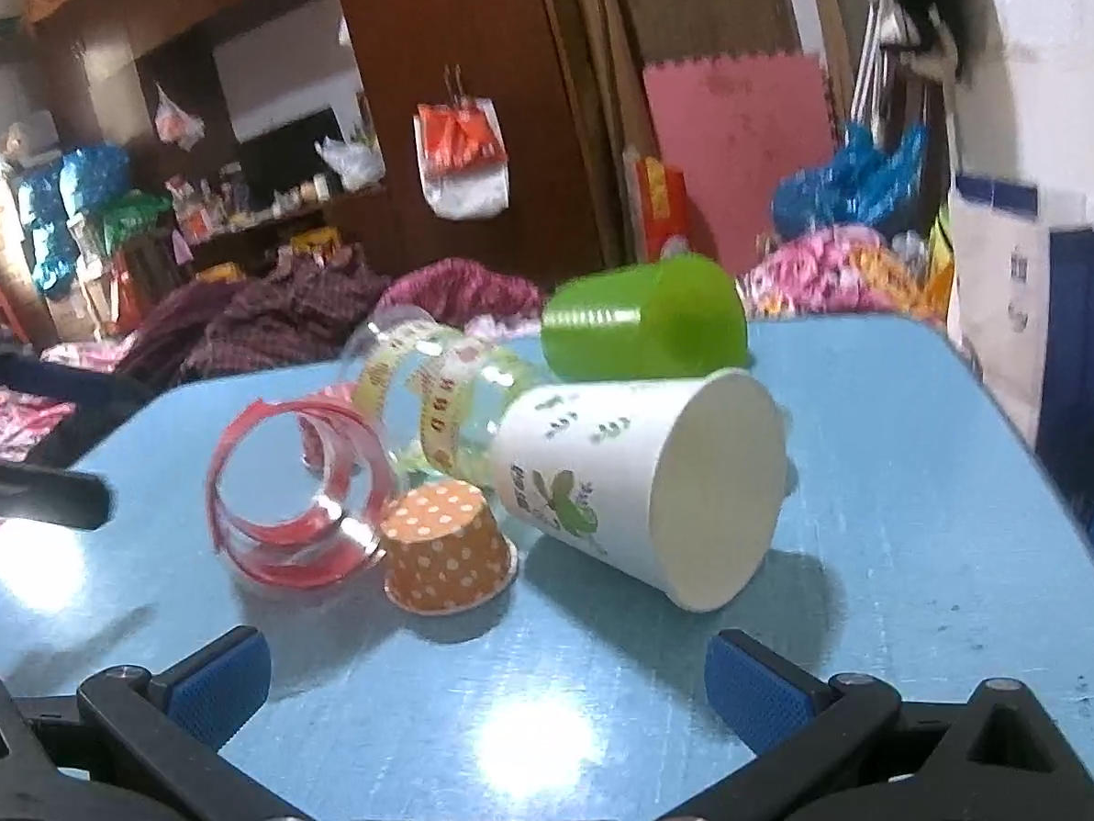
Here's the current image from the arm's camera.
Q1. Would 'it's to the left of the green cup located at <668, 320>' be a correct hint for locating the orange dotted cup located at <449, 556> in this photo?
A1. yes

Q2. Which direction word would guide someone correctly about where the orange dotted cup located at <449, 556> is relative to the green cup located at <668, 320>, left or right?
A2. left

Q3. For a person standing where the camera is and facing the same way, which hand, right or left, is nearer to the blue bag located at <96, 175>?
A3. left

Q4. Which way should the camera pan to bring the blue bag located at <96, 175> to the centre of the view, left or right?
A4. left

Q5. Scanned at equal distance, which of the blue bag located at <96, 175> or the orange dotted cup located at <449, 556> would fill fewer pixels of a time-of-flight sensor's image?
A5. the orange dotted cup

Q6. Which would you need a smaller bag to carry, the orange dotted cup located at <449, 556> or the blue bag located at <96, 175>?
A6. the orange dotted cup

